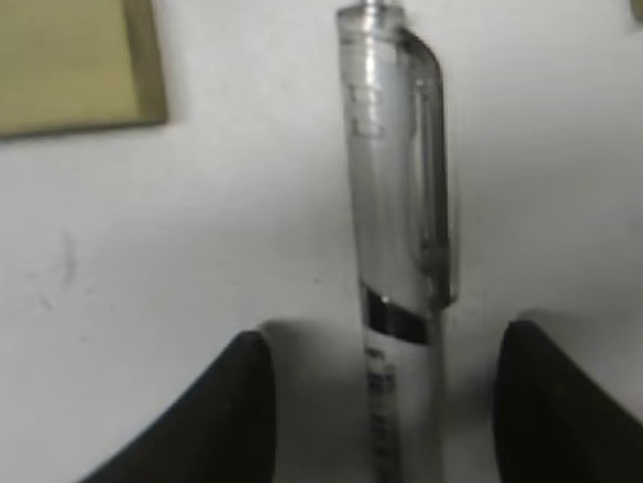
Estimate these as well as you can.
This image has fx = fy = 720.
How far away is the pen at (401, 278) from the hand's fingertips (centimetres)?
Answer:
Approximately 2.1 centimetres.
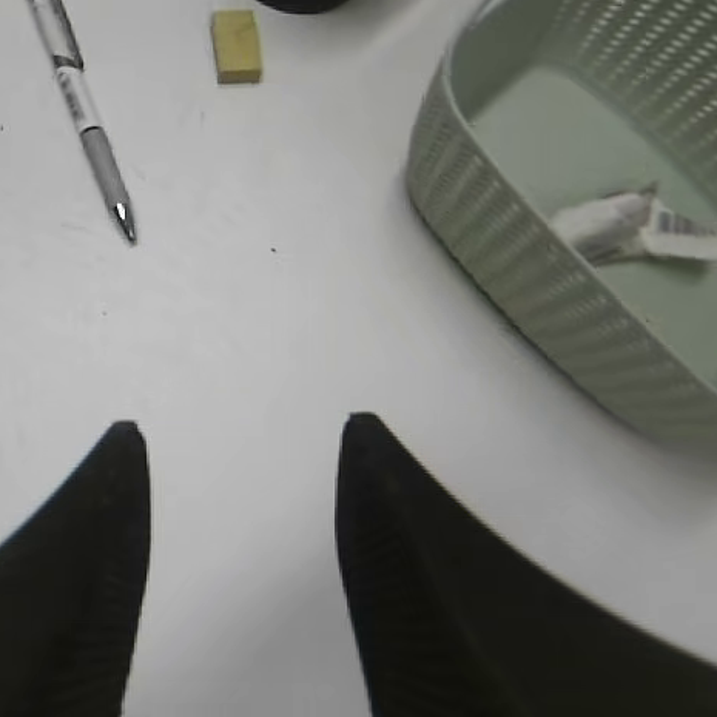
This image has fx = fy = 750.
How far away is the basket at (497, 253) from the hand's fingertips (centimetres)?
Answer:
Approximately 22.4 centimetres.
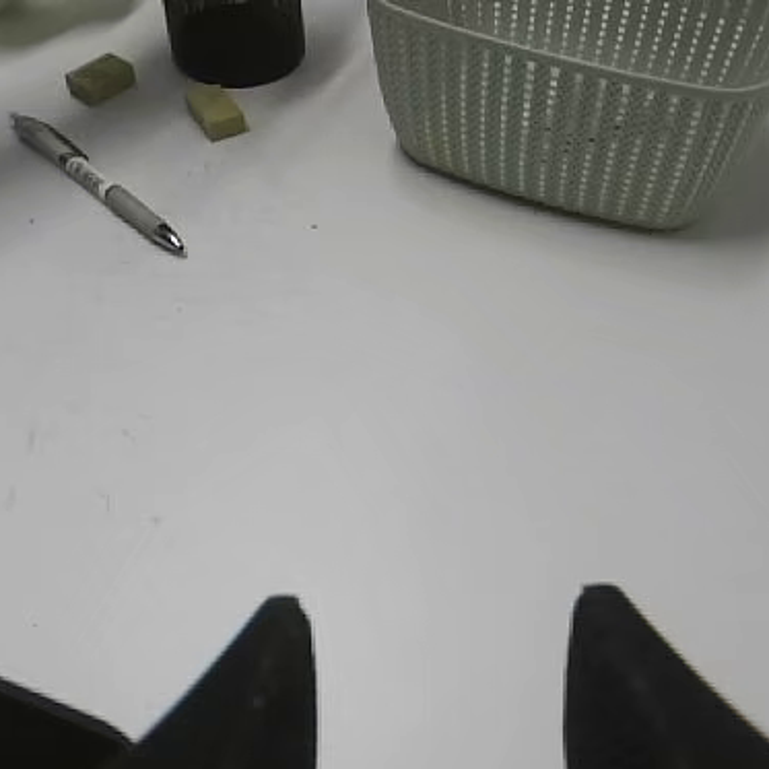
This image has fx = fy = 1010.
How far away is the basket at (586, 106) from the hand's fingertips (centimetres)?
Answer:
Approximately 39.2 centimetres.
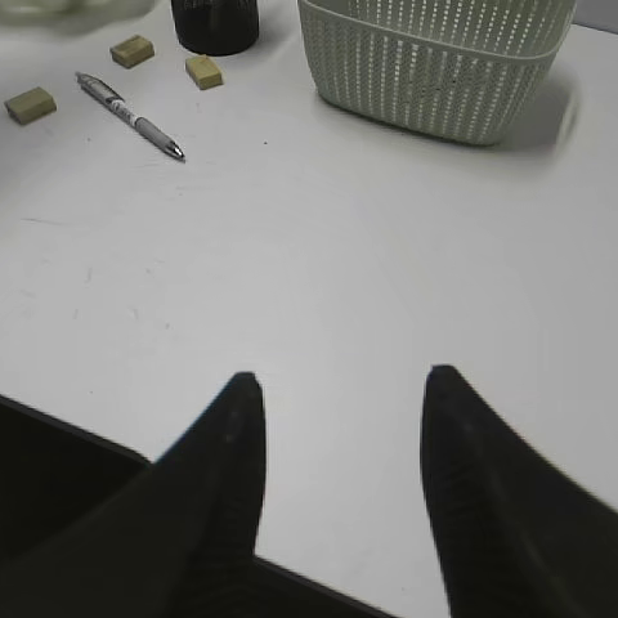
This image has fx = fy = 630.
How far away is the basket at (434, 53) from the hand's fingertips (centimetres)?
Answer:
Approximately 38.6 centimetres.
